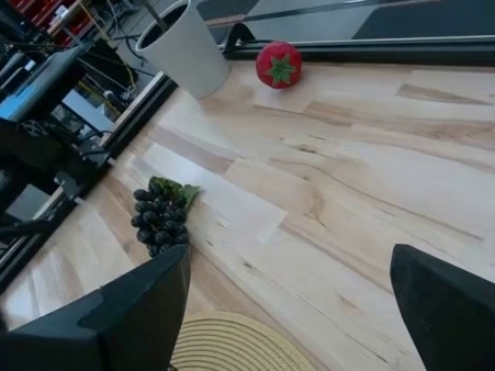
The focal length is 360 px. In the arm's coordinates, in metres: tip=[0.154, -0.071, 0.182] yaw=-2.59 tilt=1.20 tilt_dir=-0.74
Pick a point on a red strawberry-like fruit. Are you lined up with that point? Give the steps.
Red strawberry-like fruit: at (278, 64)
Spot straight below the gripper: below the picture
Gap right in the picture ~ -0.068 m
Gap up in the picture ~ 0.421 m
Picture right, in the arm's axes = (cos(yaw), sin(yaw)) = (cos(-2.59), sin(-2.59)) = (-0.852, -0.524)
Picture up, in the arm's axes = (-sin(yaw), cos(yaw)) = (0.524, -0.852)
Move = gap right * picture right + gap up * picture up = -0.068 * (-0.852, -0.524) + 0.421 * (0.524, -0.852) = (0.279, -0.323) m
New position = tip + move = (0.154, -0.071) + (0.279, -0.323) = (0.433, -0.394) m
Length of the move = sqrt(0.279**2 + (-0.323)**2) = 0.427 m
Lined up (within 0.02 m)? 0.427 >= 0.02, so no
